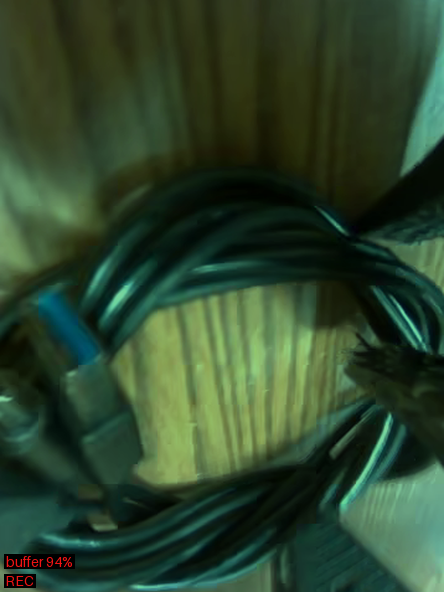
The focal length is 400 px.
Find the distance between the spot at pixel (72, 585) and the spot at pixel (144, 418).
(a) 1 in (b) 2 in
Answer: b
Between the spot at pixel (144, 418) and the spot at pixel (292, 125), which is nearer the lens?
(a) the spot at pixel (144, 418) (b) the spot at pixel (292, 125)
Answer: b
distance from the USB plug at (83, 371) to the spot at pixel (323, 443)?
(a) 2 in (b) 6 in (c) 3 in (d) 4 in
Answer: d
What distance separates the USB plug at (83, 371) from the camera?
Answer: 3 in
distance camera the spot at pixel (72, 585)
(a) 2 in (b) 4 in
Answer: b
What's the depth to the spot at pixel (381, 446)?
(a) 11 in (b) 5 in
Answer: b
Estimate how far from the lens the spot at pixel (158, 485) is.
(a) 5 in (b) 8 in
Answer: a
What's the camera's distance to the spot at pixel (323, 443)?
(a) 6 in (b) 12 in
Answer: a
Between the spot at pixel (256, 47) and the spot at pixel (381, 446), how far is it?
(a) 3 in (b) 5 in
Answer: b
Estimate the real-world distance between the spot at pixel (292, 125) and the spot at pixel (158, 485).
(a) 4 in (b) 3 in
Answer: a
